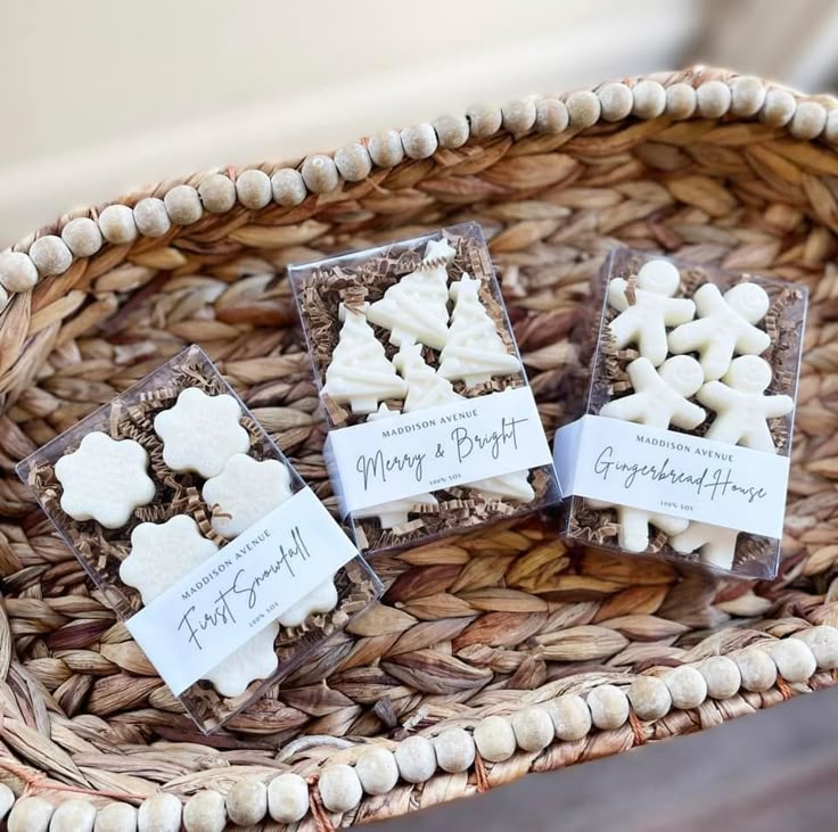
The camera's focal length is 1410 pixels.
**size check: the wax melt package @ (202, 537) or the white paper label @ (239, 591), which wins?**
The bigger one is the wax melt package.

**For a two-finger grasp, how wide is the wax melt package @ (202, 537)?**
My estimate is 8.2 cm.

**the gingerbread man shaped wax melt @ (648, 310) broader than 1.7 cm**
yes

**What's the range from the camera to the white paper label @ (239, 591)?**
I'd say 51.0 cm.

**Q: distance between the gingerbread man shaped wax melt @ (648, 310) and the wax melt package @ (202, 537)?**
About 19.0 cm.

